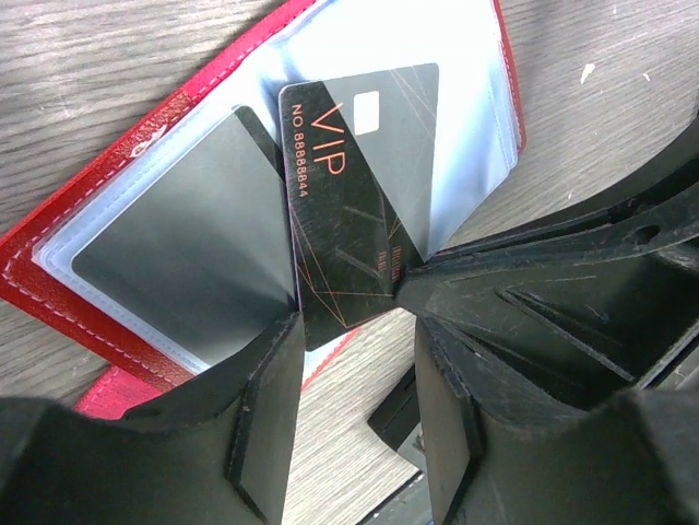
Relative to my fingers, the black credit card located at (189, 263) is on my left.
